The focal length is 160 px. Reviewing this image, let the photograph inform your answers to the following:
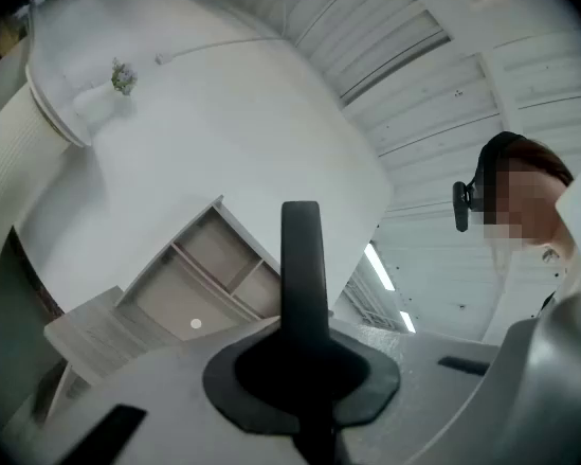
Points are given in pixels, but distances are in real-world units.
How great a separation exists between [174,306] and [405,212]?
7.699 ft

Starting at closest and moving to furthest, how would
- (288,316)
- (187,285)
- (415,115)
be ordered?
(288,316), (187,285), (415,115)

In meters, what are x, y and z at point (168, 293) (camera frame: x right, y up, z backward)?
(-0.508, -0.253, -0.546)

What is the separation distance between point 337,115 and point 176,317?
1.701 meters

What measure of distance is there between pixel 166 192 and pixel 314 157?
848 mm

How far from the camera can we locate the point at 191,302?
59.0cm

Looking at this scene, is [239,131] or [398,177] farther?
[398,177]

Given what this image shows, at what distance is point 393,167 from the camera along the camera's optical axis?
1.478 meters

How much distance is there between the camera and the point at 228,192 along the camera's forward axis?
0.691m

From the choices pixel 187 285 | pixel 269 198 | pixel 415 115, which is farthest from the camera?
pixel 415 115

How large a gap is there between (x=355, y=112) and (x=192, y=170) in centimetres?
134.9

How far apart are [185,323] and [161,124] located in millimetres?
900

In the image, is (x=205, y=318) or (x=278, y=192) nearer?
(x=205, y=318)

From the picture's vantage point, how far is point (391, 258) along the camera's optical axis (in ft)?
8.015

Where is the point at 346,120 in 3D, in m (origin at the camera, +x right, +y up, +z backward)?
(0.489, 0.988, -1.202)

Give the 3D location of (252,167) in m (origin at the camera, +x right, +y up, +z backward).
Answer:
(-0.189, 0.322, -0.755)

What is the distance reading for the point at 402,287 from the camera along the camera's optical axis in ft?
8.849

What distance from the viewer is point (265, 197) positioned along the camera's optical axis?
0.786 meters

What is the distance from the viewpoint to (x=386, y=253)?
2425mm

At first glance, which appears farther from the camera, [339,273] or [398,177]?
[398,177]

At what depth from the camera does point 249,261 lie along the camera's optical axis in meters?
0.725

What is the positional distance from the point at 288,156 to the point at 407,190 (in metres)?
1.494

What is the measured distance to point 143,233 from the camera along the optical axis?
503mm
